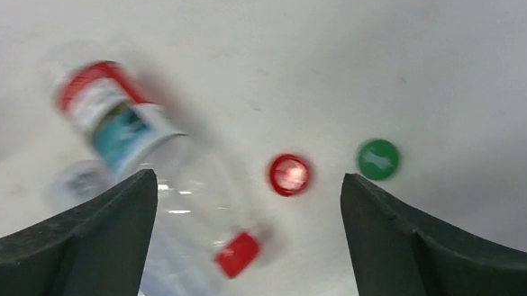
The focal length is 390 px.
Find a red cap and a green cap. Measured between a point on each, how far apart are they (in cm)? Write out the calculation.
Red cap: pixel (235, 256), depth ≈ 26.5 cm
Green cap: pixel (378, 153), depth ≈ 27.8 cm
Gap in the image plane ≈ 12.3 cm
Depth gap = 27.8 − 26.5 = 1.3 cm
Distance = √(gap in the image plane² + depth gap²) = √(12.3² + 1.3²) = 12.4 cm
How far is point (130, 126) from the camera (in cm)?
28.3
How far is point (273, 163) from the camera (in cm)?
30.1
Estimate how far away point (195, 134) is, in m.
0.330
